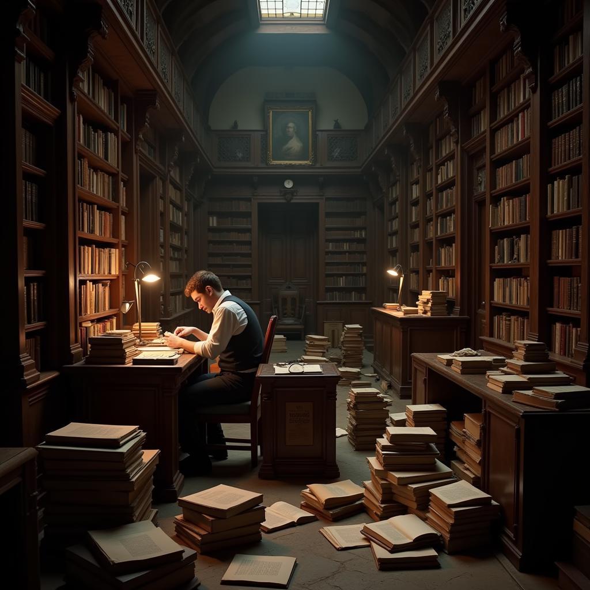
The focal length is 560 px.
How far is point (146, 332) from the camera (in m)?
4.852
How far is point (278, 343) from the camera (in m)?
9.977
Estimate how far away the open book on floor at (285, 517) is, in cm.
314.6
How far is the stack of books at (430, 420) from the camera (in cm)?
392.6
